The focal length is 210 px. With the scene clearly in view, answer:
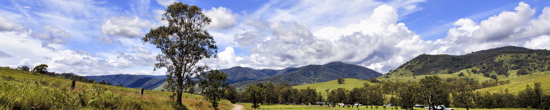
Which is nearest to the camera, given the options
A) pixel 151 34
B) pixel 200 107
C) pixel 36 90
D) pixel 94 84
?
pixel 36 90

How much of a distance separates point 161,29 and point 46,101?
58.0ft

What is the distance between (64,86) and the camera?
1243 cm

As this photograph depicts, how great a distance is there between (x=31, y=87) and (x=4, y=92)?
2.01m

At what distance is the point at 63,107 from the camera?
8883 mm

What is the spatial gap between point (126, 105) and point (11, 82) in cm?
473

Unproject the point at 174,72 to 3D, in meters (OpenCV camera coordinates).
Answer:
(-11.71, 2.06, 24.84)

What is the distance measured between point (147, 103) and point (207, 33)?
43.5 ft

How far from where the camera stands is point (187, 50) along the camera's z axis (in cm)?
2536

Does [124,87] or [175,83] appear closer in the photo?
[175,83]

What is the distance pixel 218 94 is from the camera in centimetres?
5972

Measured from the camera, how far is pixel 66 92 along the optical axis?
1052 cm

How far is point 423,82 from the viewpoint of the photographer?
227 ft

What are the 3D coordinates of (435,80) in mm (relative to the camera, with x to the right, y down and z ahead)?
(50582, 7923, 67312)

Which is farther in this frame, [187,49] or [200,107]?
[200,107]

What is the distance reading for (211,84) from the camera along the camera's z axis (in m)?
48.6

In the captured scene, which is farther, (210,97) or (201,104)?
(210,97)

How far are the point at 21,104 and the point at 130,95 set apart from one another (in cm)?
834

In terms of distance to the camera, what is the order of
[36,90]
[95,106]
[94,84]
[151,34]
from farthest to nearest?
[151,34]
[94,84]
[95,106]
[36,90]

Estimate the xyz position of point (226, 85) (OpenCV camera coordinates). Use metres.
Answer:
(-11.92, 7.52, 51.84)

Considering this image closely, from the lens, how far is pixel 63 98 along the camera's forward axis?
31.5 feet

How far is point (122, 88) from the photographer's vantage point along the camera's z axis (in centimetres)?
4228

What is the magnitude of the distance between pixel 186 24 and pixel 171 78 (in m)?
6.67
